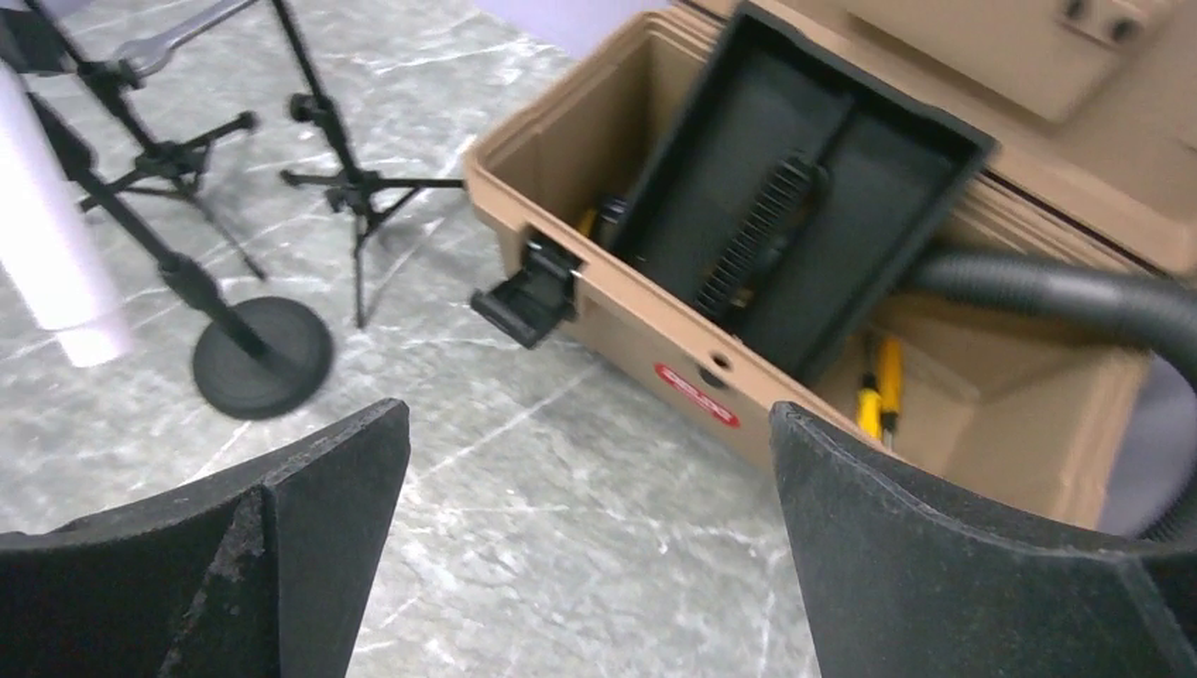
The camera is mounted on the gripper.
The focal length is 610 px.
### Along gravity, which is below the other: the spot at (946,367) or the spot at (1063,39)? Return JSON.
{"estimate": "spot at (946,367)"}

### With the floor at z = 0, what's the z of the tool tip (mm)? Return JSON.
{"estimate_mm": 360}

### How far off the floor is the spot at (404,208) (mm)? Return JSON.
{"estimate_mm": 0}

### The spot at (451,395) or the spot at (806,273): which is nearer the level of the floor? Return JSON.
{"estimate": "spot at (451,395)"}

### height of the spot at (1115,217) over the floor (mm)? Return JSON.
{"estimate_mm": 188}

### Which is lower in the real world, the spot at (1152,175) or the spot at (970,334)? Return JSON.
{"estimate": "spot at (970,334)"}

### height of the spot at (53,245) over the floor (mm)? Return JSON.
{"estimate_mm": 271}

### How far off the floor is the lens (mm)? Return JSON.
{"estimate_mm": 503}

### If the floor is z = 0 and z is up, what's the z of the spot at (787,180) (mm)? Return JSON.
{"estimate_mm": 168}

